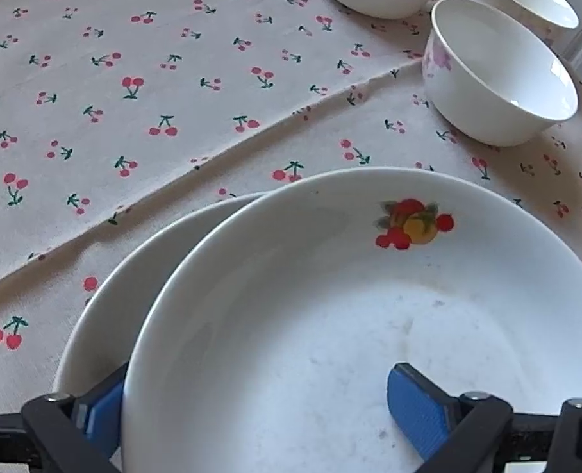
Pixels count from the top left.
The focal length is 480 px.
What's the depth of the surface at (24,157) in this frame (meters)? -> 0.205 m, roughly.
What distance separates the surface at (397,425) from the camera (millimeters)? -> 151 mm from the camera.
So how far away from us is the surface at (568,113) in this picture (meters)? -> 0.253 m or so.
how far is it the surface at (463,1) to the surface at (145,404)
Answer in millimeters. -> The distance is about 304 mm.
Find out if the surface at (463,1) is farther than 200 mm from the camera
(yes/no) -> yes
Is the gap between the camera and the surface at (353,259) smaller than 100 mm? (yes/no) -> no
